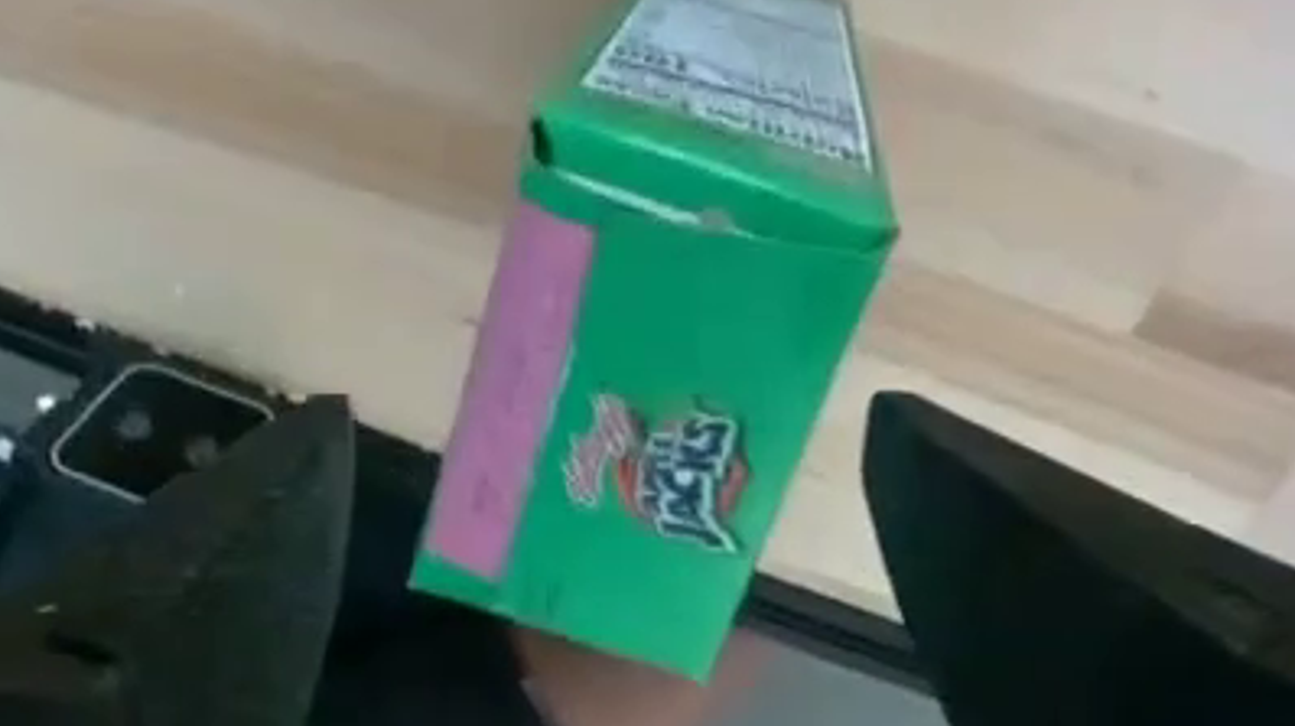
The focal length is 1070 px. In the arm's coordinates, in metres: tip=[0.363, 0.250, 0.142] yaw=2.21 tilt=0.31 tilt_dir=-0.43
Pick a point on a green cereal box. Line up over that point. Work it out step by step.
Green cereal box: at (688, 343)
Spot straight below the gripper: (668, 350)
Error right in the picture: about 0.003 m
Error up in the picture: about 0.002 m
Picture right, in the arm's axes = (cos(yaw), sin(yaw)) = (cos(2.21), sin(2.21)) = (-0.597, 0.803)
Picture up, in the arm's axes = (-sin(yaw), cos(yaw)) = (-0.803, -0.597)
Move = error right * picture right + error up * picture up = 0.003 * (-0.597, 0.803) + 0.002 * (-0.803, -0.597) = (-0.003, 0.001) m
Target = tip + move = (0.363, 0.250) + (-0.003, 0.001) = (0.360, 0.251) m
Length of the move = sqrt((-0.003)^2 + 0.001^2) = 0.003 m
Already lined up (within 0.02 m)? 0.003 < 0.02, so yes
